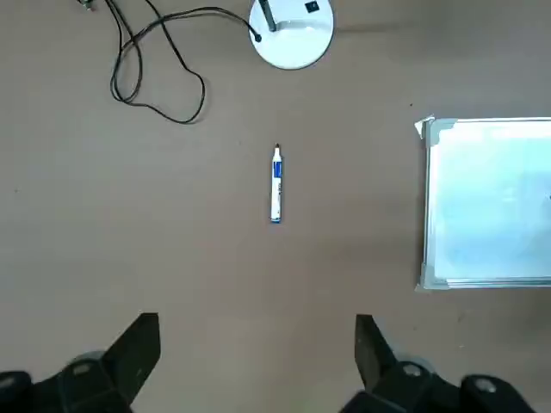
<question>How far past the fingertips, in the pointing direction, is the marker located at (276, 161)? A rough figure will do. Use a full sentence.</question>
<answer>Ignoring sideways offset, the marker located at (276, 161) is ahead of the fingertips along the gripper's pointing direction by 43 cm.</answer>
